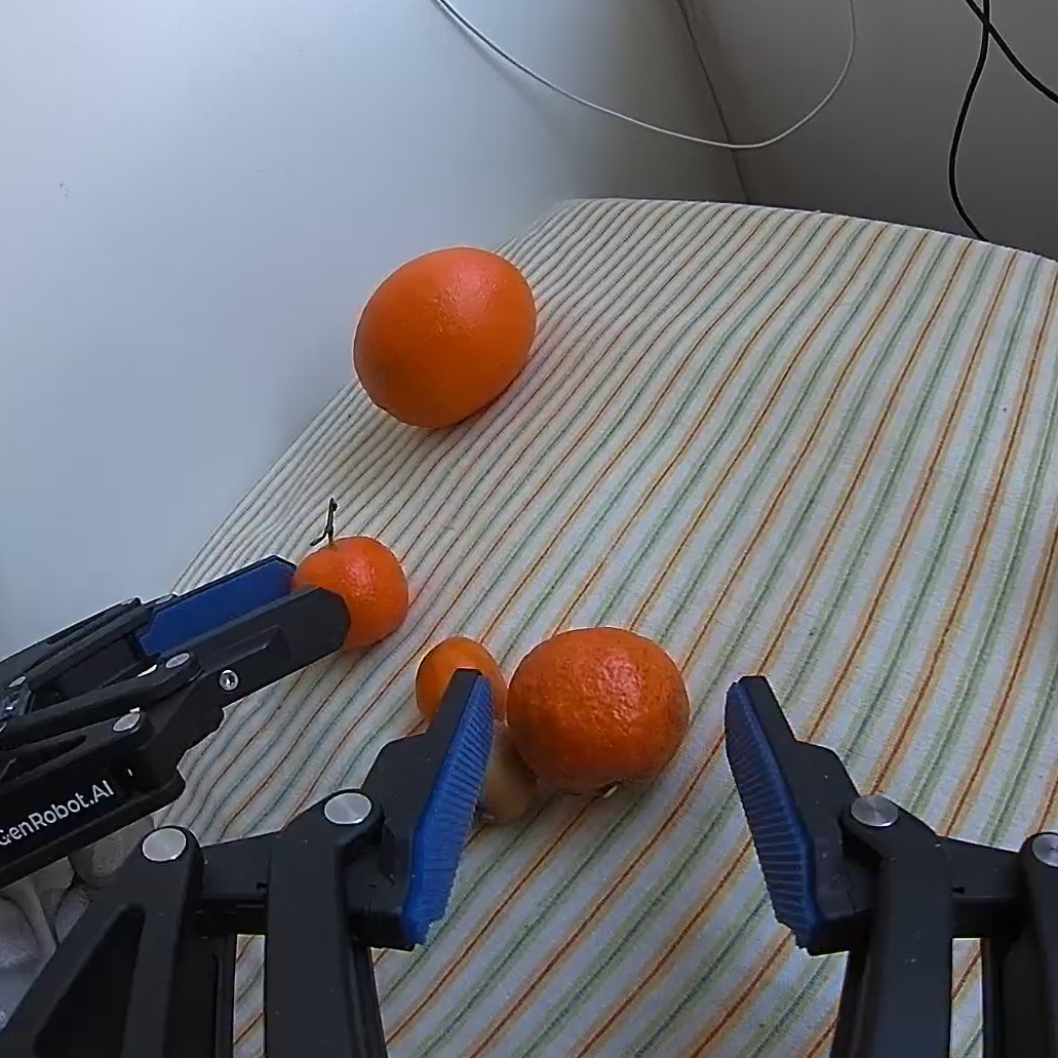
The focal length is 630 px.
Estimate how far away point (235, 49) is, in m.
0.188
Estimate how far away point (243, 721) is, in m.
0.187
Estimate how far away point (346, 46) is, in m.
0.225
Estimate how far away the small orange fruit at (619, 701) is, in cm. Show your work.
Actual size ≈ 3.6 cm
Edge pixels: (509, 727), (685, 687)
Apparent size = sqrt((685 - 509)^2 + (727 - 687)^2) = 180 px
Distance from the camera = focal length * actual size / apparent size = 630 * 3.6 / 180 = 12.6 cm
